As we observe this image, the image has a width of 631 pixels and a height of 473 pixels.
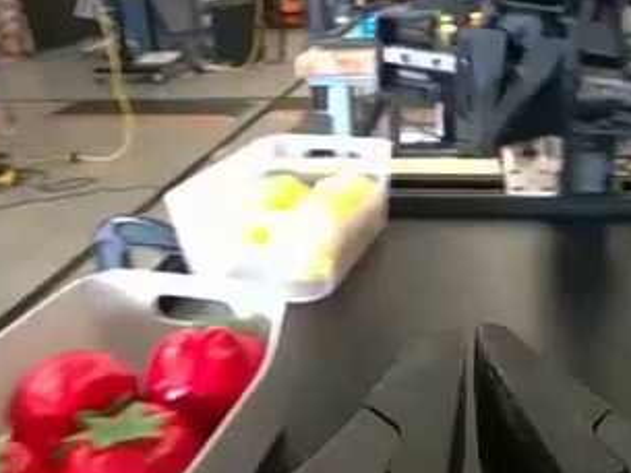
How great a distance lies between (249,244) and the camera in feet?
1.752

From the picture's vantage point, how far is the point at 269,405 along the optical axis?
37.6 centimetres

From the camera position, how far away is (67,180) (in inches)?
140.96

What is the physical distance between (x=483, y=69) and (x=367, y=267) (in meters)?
0.256

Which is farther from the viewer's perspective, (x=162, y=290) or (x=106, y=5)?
(x=106, y=5)

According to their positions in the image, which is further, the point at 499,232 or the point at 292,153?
the point at 292,153

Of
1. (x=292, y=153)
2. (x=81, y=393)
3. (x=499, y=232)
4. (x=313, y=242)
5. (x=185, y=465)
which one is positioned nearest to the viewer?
(x=185, y=465)

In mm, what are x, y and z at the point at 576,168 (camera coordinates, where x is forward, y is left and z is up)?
(647, -263, 69)

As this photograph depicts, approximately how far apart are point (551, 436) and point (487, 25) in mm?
350

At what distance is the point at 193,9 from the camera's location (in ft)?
16.027

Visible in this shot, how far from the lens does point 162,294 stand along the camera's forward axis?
43.5cm

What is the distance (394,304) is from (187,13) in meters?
4.761

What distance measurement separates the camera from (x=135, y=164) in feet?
12.310

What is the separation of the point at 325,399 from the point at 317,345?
6.2 cm

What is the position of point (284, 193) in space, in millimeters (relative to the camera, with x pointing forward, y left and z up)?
(628, 26, 40)

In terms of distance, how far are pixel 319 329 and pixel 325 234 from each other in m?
0.077

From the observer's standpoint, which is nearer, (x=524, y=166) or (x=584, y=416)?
(x=584, y=416)

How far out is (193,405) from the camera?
357 mm

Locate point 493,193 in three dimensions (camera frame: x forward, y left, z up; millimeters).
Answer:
(673, -184, 45)

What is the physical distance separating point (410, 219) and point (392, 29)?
286 millimetres

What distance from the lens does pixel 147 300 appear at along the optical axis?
0.438m

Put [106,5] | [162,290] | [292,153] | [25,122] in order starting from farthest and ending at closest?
[106,5]
[25,122]
[292,153]
[162,290]

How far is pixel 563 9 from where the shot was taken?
0.373 meters
